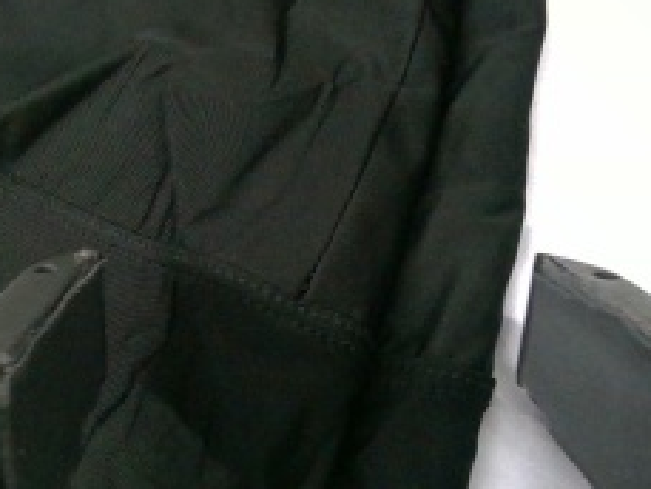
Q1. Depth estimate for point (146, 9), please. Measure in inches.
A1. 6.2 in.

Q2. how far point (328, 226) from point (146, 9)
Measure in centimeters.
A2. 8.7 cm.

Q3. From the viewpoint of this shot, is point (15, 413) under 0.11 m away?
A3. Yes.

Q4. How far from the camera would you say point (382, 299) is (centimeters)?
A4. 11.3 cm.

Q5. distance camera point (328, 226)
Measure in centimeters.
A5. 11.5 cm.

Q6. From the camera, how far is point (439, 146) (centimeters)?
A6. 12.1 cm.

